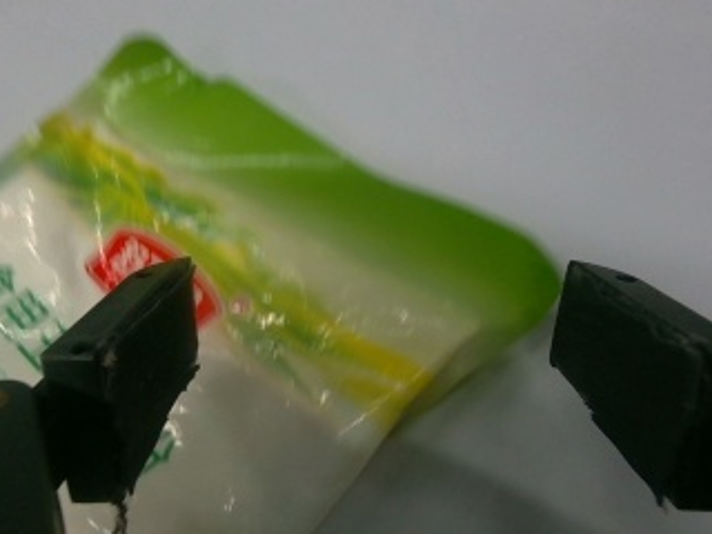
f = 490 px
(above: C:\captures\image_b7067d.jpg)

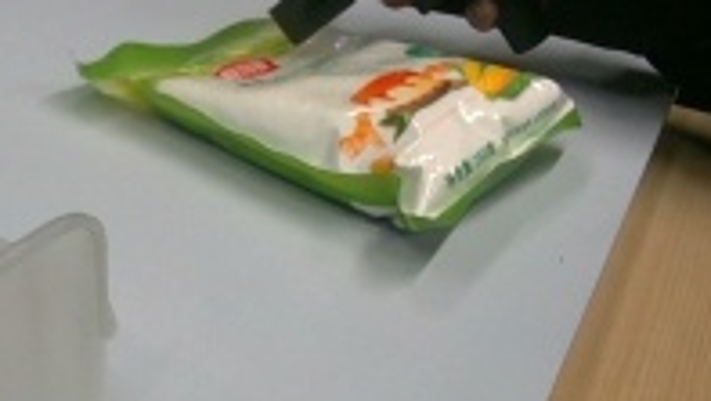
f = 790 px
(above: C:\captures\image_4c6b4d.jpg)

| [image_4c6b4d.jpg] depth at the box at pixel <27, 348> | 13.6 cm. |
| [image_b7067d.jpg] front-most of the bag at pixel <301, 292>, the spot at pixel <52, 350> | The spot at pixel <52, 350>. |
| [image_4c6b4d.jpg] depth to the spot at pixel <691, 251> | 36.7 cm. |
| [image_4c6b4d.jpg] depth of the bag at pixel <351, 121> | 31.9 cm. |
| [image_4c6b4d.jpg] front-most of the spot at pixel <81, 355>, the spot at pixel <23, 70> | The spot at pixel <81, 355>. |
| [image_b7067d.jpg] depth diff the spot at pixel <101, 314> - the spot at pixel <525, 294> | -4.7 cm. |
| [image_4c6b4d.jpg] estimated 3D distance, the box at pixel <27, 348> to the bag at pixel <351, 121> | 20.0 cm. |
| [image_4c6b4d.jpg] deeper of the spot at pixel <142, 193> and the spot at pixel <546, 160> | The spot at pixel <546, 160>. |
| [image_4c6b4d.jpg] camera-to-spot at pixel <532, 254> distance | 31.5 cm. |
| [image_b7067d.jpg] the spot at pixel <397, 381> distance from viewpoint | 10.6 cm. |
